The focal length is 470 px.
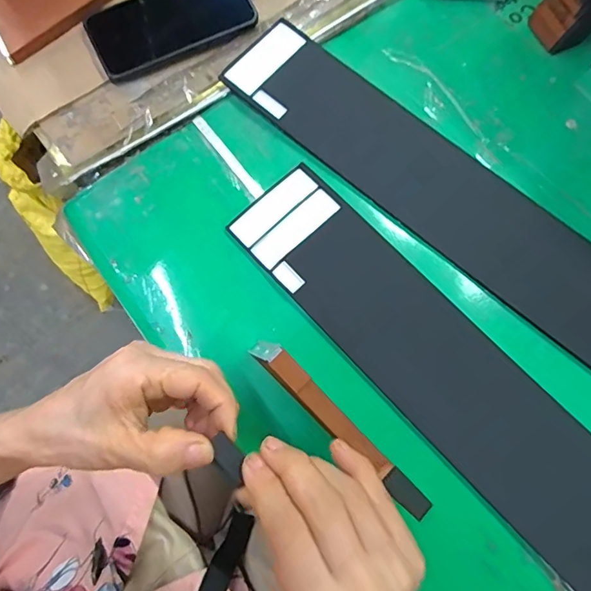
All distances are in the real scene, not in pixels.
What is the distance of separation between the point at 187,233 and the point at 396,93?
249 mm

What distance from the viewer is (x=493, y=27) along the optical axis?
499 mm

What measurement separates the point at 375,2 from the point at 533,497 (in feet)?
1.657

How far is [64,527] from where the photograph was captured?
381 mm

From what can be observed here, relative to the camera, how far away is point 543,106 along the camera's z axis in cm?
47.8

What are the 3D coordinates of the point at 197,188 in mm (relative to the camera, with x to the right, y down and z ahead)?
(-91, -100, 423)

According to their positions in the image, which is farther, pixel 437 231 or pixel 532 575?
pixel 437 231

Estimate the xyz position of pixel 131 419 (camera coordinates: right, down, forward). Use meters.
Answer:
(-0.084, 0.063, 0.239)

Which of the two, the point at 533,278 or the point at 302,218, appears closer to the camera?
the point at 302,218

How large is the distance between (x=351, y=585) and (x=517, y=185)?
1.254 ft

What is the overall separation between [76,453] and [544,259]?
0.433 meters

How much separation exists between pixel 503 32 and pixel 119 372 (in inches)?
20.41

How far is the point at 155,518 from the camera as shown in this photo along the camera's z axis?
448mm

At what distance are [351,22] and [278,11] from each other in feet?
0.255

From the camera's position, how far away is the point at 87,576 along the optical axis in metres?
0.357

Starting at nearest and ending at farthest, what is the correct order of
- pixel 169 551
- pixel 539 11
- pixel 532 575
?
1. pixel 532 575
2. pixel 169 551
3. pixel 539 11

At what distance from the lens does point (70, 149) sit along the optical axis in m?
0.422

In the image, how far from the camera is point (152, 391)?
23.8 centimetres

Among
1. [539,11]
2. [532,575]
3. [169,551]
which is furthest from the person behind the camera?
[539,11]

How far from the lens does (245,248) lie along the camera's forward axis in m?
0.412

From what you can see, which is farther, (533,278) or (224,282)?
(533,278)

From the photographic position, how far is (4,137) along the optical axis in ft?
2.425

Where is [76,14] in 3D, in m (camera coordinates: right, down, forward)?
(-0.219, -0.281, 0.437)
